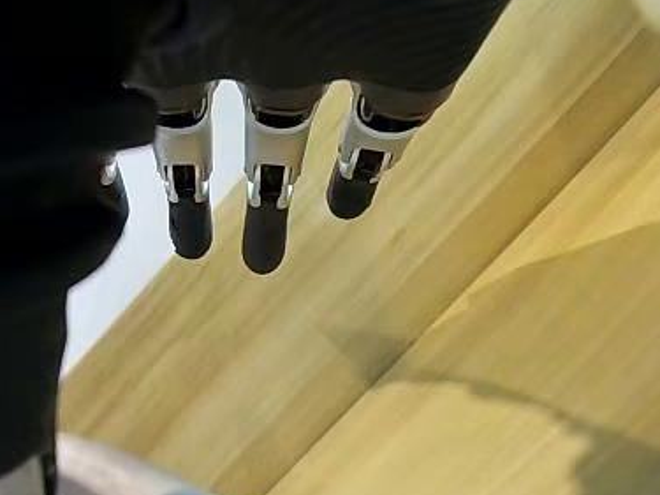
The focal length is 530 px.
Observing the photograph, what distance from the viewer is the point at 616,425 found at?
0.097 metres

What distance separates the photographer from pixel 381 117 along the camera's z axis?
0.351 feet

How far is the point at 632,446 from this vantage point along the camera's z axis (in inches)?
3.62

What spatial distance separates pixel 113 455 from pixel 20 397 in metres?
0.067

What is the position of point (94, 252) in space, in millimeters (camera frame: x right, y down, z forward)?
(-25, 0, 54)

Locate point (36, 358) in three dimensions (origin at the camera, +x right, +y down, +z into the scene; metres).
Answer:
(-0.031, 0.012, 0.052)

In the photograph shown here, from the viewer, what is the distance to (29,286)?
47mm

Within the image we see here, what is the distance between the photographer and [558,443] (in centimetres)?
10.3

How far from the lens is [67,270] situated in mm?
51

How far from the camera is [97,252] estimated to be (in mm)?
54

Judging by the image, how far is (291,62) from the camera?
73mm

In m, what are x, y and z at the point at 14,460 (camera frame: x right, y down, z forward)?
(-0.035, 0.024, 0.053)

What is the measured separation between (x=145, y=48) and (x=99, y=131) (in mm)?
13

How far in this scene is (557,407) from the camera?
110 mm
